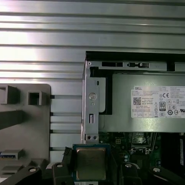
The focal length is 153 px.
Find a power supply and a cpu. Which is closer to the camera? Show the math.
Power supply: at (151, 103), depth ~ 20.1 cm
Cpu: at (91, 164), depth ~ 14.9 cm
Depths: 14.9 < 20.1
Answer: cpu
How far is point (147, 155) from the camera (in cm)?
33.5
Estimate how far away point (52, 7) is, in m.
0.370
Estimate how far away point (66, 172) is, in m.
0.098
